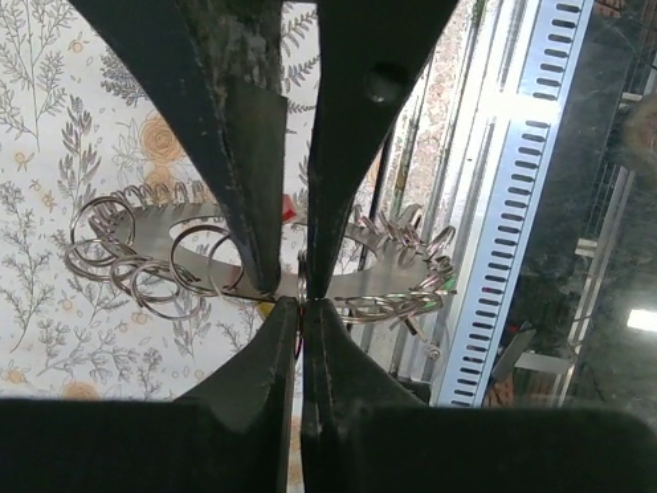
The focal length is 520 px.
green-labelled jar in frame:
No.
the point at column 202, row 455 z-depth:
0.04 m.
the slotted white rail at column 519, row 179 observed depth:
0.43 m.
